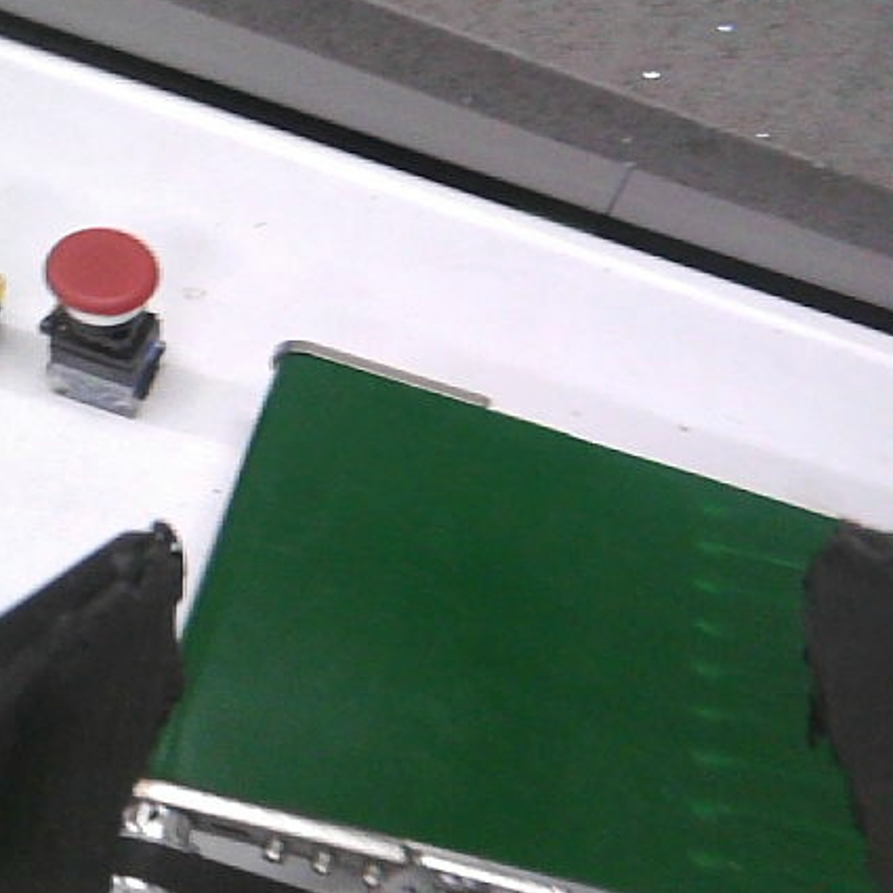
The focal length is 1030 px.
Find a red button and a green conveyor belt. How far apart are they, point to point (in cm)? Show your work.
Red button: pixel (104, 272), depth ≈ 36.3 cm
Green conveyor belt: pixel (494, 637), depth ≈ 33.7 cm
Offset in the image plane ≈ 18.3 cm
Depth offset = 36.3 - 33.7 = 2.6 cm
Total distance = √(offset in the image plane² + depth offset²) = √(18.3² + 2.6²) = 18.5 cm
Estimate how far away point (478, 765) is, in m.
0.313
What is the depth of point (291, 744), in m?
0.300
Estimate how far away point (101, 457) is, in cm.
40.1
